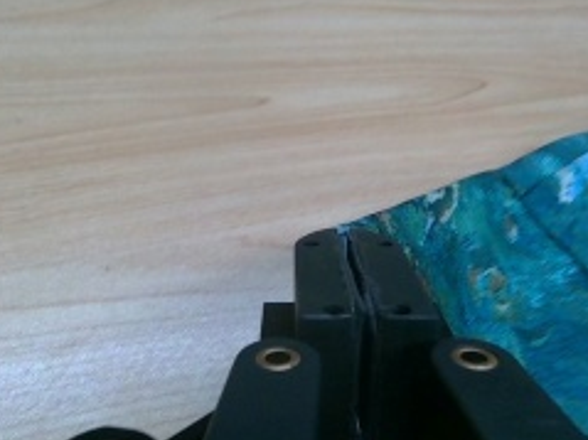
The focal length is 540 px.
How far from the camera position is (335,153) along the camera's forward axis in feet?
0.614

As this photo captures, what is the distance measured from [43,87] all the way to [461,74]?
0.537ft

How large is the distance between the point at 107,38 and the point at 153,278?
0.336 feet

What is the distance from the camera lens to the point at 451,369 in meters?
0.070

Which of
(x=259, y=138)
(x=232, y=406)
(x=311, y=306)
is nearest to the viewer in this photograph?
(x=232, y=406)

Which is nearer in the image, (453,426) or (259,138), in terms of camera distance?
(453,426)

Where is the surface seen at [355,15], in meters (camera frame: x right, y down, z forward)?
(0.027, -0.089, 0.238)

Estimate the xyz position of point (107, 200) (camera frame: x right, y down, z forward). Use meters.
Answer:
(-0.055, -0.006, 0.157)

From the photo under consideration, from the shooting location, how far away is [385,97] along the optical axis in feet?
0.692

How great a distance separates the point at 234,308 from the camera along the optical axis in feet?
0.477

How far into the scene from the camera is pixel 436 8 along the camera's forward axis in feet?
0.840

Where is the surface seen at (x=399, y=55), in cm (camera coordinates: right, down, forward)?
(4.4, -6.9, 22.9)

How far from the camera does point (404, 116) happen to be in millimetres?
206

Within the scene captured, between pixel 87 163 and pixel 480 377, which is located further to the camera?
pixel 87 163

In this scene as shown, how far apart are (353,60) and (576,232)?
0.107 metres

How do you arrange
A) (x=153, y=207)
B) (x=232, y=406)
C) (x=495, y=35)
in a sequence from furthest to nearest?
(x=495, y=35)
(x=153, y=207)
(x=232, y=406)

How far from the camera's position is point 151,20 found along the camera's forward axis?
0.208 m

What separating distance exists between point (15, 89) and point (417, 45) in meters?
0.159

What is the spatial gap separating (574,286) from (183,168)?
0.422 ft

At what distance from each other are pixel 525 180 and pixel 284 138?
3.41 inches

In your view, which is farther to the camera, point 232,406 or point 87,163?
point 87,163

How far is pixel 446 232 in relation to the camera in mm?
172

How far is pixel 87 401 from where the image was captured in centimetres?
12.3
